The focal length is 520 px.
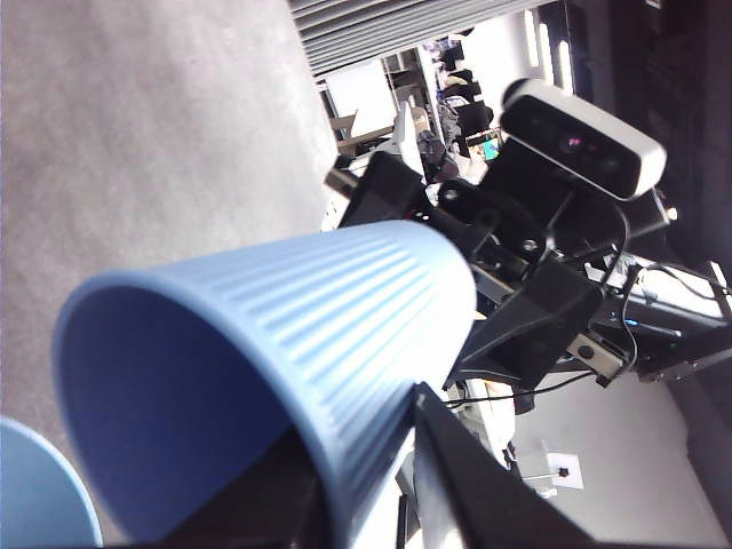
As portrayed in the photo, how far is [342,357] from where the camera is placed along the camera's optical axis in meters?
0.087

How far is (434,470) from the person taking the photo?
8.8cm

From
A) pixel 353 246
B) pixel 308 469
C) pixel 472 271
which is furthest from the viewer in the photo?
pixel 472 271

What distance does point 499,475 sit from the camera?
82 mm

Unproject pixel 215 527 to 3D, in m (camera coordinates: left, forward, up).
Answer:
(0.021, 0.070, -0.034)

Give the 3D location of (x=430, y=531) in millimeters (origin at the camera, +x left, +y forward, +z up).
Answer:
(-10, 96, -47)

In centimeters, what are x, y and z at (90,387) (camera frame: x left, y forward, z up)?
(5.6, 10.4, -2.2)

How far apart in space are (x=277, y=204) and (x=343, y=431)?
1.593 ft

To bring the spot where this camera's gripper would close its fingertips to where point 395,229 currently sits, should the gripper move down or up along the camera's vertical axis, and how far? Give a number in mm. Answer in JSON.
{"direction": "up", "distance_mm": 43}

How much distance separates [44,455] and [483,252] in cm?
19.7

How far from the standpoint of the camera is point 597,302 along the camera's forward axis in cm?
25.4

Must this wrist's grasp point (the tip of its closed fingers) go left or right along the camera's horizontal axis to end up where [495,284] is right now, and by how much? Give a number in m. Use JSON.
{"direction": "right", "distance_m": 0.059}

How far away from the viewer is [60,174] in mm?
274

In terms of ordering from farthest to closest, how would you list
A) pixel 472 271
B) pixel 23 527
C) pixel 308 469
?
1. pixel 472 271
2. pixel 23 527
3. pixel 308 469

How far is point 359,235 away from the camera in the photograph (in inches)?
5.43

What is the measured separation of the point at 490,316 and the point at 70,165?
0.235 meters

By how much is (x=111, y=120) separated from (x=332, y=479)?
0.315 m

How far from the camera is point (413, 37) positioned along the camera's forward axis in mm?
1393

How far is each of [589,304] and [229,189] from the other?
318 millimetres

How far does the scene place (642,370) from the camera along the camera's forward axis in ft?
1.421

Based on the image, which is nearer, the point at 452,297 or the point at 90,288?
the point at 90,288

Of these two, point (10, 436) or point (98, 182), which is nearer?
point (10, 436)

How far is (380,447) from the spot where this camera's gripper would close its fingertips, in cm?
3.2

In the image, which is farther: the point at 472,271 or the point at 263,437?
the point at 472,271

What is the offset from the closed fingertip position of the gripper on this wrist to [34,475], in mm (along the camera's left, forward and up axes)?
(111, 46, -36)

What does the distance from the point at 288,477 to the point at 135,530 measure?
48mm

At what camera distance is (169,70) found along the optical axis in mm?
400
